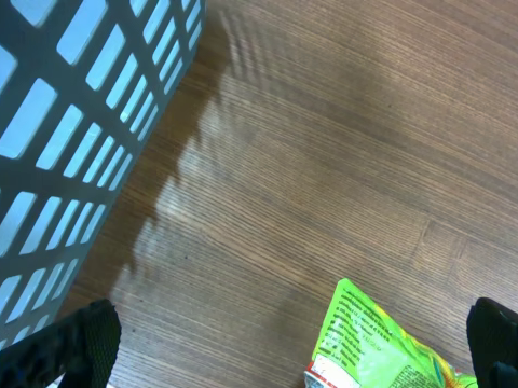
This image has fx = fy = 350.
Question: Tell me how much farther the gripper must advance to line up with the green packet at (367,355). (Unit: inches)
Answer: About 4.1in.

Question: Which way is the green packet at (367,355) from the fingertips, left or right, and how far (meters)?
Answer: 0.052m right.

